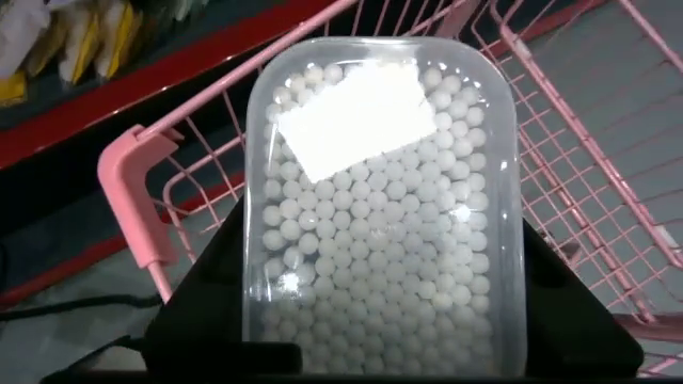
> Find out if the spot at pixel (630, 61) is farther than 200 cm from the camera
no
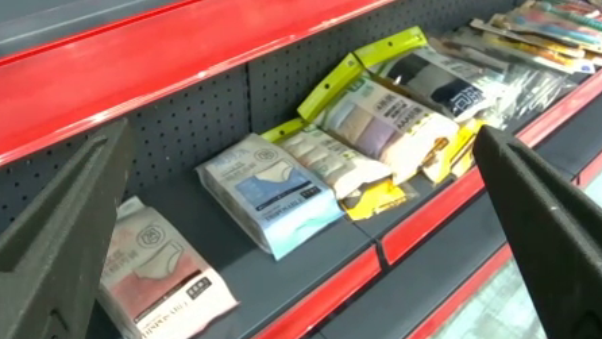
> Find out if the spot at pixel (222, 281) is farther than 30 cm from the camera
yes
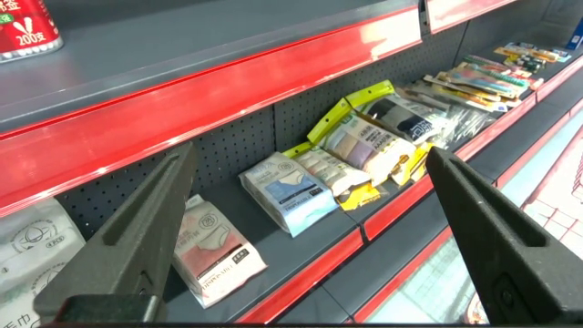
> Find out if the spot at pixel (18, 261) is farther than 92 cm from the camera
no
